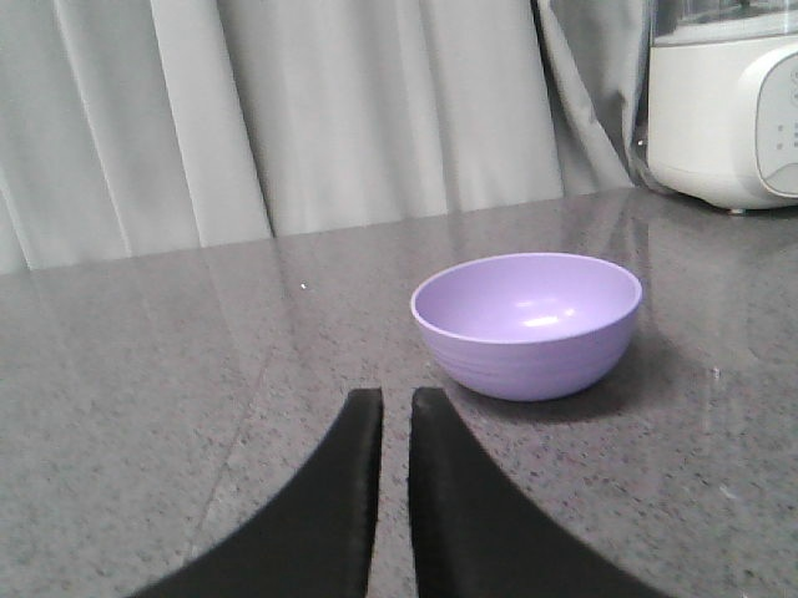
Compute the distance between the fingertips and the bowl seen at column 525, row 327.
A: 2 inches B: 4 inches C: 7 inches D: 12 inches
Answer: D: 12 inches
